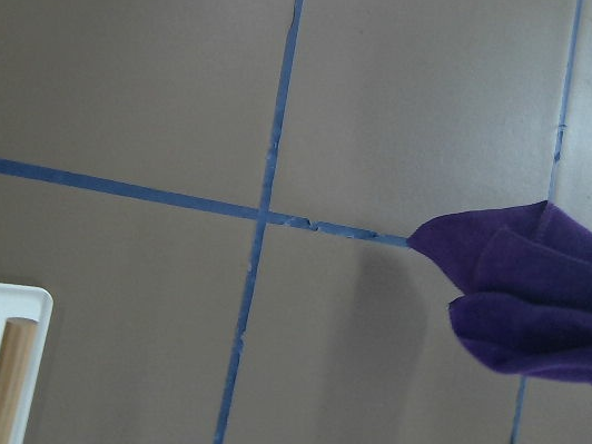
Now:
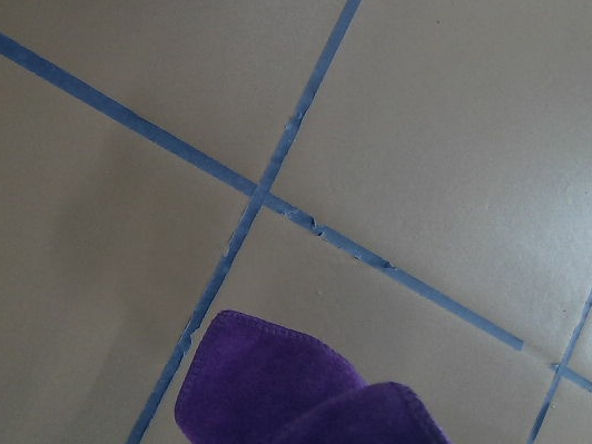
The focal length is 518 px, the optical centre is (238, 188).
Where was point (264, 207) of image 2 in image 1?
[268, 224]
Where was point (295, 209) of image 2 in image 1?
[292, 217]
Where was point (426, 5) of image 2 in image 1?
[348, 22]
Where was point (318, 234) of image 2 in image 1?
[315, 229]
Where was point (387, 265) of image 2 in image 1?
[375, 234]
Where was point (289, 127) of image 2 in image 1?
[269, 157]
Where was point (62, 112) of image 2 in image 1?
[101, 207]
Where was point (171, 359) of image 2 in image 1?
[233, 359]
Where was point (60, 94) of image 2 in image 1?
[95, 194]
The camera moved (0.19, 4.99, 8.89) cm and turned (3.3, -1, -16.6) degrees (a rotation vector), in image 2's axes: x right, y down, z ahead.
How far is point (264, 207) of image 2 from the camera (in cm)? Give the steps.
Same point in image 1: (268, 224)
Lens distortion: small
With the camera's turn undone = (268, 224) rotated by (-3.3, 1, 16.6) degrees = (261, 262)
Parallax in y = 262 - 207 = 55 px
Pixels from centre = 262 - 188 = 74 px
Depth = (focal length · move down - pixels from centre · move ahead) / parallax = (518 · 4.99 - 74 · 8.89) / 55 = (2584.82 - 657.86) / 55 = 1926.96 / 55 = 35.0 cm
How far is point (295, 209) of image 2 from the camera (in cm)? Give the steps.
Same point in image 1: (292, 217)
Lens distortion: small
With the camera's turn undone = (292, 217) rotated by (-3.3, 1, 16.6) degrees = (286, 262)
Parallax in y = 262 - 209 = 53 px
Pixels from centre = 262 - 188 = 74 px
Depth = (focal length · move down - pixels from centre · move ahead) / parallax = (518 · 4.99 - 74 · 8.89) / 53 = (2584.82 - 657.86) / 53 = 1926.96 / 53 = 36.4 cm
